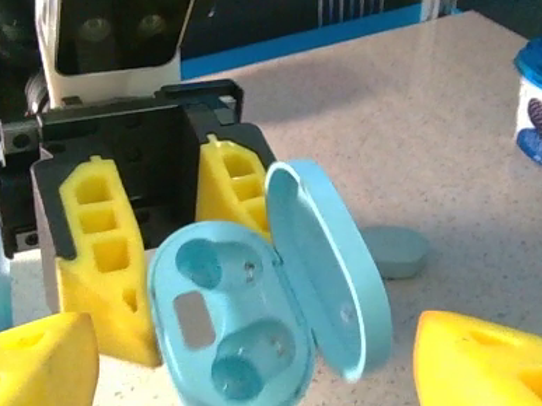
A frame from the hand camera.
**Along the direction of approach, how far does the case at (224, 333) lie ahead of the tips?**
1.5 inches

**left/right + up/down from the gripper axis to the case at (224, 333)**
left by 0.3 inches, then down by 1.5 inches

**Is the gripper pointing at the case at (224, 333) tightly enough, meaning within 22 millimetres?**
no

